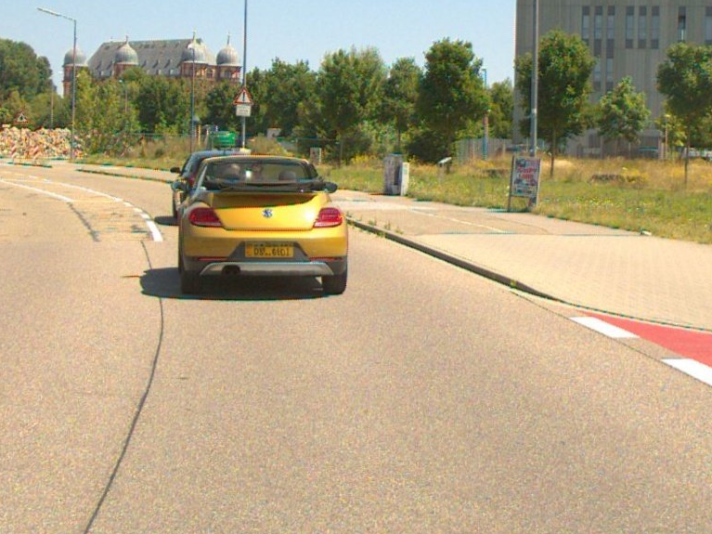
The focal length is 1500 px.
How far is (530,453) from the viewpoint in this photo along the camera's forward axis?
25.9 feet

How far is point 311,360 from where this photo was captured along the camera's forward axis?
37.8ft

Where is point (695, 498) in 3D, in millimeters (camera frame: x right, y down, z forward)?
(1542, 997, 6891)

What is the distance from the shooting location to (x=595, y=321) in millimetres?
14026

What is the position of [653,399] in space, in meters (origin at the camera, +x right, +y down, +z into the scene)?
(1.91, 0.81, 9.71)

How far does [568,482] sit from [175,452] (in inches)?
80.9

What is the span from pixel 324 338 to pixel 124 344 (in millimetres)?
1649

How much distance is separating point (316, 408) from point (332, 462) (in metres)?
1.59

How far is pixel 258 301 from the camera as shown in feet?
51.0

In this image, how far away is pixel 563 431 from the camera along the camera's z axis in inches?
338

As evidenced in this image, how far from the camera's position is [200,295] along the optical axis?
1559 cm

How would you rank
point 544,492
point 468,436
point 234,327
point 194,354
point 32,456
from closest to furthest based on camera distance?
point 544,492 → point 32,456 → point 468,436 → point 194,354 → point 234,327

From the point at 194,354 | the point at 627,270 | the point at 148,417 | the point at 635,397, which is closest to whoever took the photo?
the point at 148,417

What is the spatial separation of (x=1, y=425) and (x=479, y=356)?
4169 millimetres

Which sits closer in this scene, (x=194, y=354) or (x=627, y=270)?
(x=194, y=354)

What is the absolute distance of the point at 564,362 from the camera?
1124 cm

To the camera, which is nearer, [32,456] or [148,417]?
[32,456]

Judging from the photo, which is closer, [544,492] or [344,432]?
[544,492]

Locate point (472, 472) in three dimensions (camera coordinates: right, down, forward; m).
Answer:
(0.57, 0.96, 7.46)

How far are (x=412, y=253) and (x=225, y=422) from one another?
13681 mm

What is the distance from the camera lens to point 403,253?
73.5 ft

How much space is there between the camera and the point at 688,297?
51.7ft

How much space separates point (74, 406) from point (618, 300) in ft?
25.9
